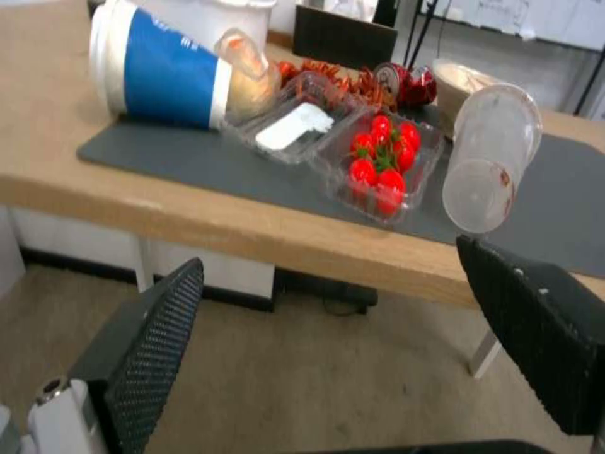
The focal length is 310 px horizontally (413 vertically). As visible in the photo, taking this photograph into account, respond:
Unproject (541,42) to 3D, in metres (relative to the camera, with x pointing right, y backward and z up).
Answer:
(1.863, -2.387, 1.128)

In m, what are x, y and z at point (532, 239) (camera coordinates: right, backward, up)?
(0.211, -0.282, -0.004)

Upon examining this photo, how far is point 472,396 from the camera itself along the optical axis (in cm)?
105.3

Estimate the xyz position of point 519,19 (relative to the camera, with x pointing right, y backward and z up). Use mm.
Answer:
(1618, -2283, 1208)

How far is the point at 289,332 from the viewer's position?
109.0 centimetres

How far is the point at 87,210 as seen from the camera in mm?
221

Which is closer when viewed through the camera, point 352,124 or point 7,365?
point 352,124

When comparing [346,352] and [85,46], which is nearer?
[85,46]

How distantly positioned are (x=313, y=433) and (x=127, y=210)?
802mm

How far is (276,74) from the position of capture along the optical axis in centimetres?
36.4

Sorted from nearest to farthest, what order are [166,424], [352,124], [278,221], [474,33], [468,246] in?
[468,246] → [278,221] → [352,124] → [166,424] → [474,33]

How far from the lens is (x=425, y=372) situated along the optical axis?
3.554 feet

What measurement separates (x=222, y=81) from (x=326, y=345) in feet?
2.959

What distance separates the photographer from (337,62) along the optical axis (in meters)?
0.671

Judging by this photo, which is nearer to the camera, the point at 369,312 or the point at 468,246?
the point at 468,246

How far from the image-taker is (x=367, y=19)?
0.663m

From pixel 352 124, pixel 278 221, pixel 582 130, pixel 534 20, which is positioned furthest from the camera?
pixel 534 20

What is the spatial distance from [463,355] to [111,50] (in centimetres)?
128.5

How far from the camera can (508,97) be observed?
1.008 feet

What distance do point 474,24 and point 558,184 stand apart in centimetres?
240.6

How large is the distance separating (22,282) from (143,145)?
112.0 cm

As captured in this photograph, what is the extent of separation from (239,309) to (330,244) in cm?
94.7

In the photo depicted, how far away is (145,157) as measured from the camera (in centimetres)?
25.9
